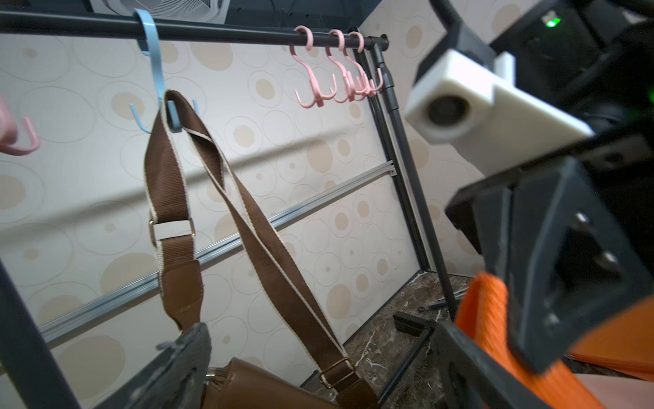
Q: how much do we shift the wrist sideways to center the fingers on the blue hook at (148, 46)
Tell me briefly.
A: Best guess: 18.4 centimetres to the left.
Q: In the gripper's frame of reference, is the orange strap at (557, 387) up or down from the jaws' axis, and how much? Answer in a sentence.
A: Offset is 1.3 centimetres down.
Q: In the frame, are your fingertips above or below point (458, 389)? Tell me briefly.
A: The fingertips appear above point (458, 389) in the frame.
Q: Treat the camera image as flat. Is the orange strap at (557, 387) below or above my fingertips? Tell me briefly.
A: The orange strap at (557, 387) appears below the fingertips in the camera image.
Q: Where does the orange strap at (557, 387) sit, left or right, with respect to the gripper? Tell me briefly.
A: Right, judging by the image.
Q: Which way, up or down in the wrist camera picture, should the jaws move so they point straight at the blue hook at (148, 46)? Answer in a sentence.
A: It's up.
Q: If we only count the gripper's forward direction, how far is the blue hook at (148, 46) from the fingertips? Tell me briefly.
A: Looks like 22.2 centimetres.
